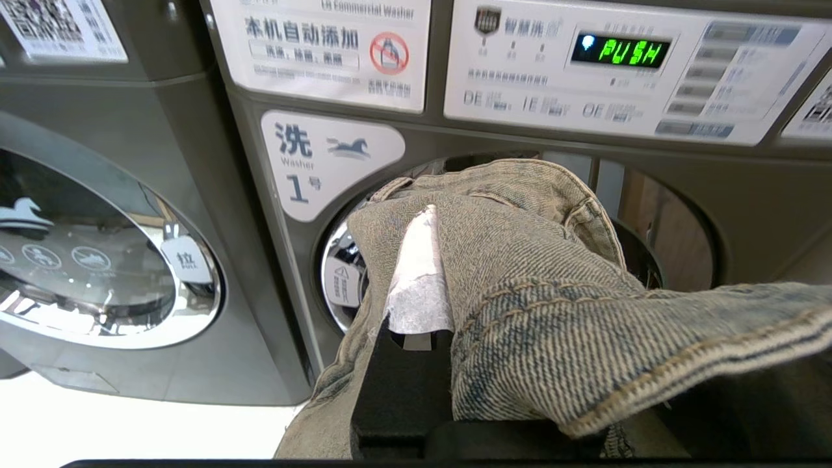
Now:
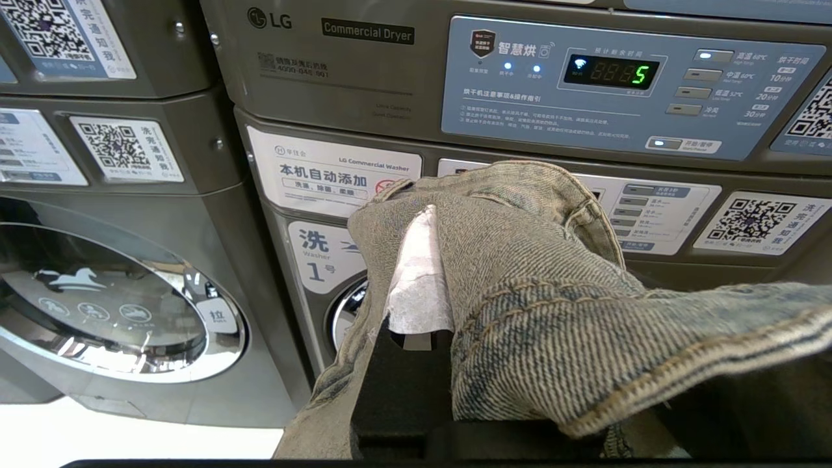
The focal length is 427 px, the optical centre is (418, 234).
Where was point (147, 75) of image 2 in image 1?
out of view
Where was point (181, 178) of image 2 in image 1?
[123, 55]
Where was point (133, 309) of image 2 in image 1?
[88, 254]
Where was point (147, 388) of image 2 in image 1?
[116, 357]
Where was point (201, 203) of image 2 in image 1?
[154, 96]
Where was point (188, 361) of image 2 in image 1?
[155, 322]
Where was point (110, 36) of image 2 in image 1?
out of view
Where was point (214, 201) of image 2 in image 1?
[171, 97]
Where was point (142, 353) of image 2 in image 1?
[100, 314]
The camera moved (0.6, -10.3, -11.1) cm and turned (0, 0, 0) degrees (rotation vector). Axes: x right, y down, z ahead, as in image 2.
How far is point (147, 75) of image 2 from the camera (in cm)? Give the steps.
In image 1: out of view, so can't triangulate
Depth by eye ~ 41.9 cm
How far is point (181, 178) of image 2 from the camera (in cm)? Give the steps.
In image 1: (123, 55)
Lens distortion: small
Corrected for the turn = (123, 55) rotated by (0, 0, 0) degrees = (123, 55)
Parallax in y = 55 - 178 = -123 px
Pixels from centre = 55 - 234 = -179 px
Depth = (focal length * move down - pixels from centre * move ahead) / parallax = (427 * (-10.3) - (-179) * (-11.1)) / (-123) = (-4398.1 - 1986.9) / (-123) = -6385 / (-123) = 51.9 cm
